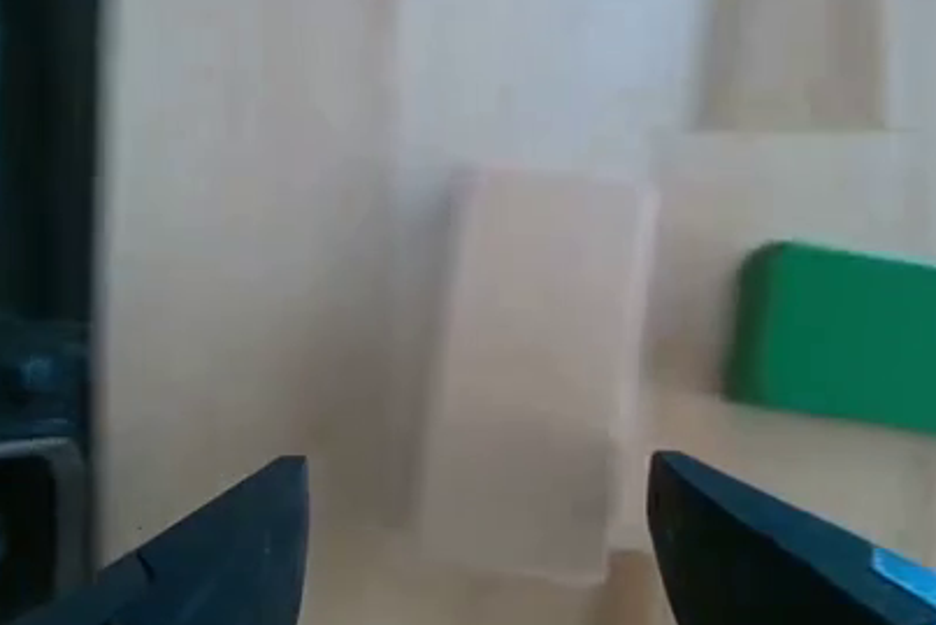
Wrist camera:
Q: Does reaching the green block at (883, 340) mean moving the hand left or right?
A: Right
Q: distance from camera to the green block at (883, 340) (cm)? Round it.
A: Approximately 11 centimetres
Q: Homework: in the wrist camera image, how far above or below the gripper axis is the green block at (883, 340) (cm)? Round it.
A: 2 centimetres up
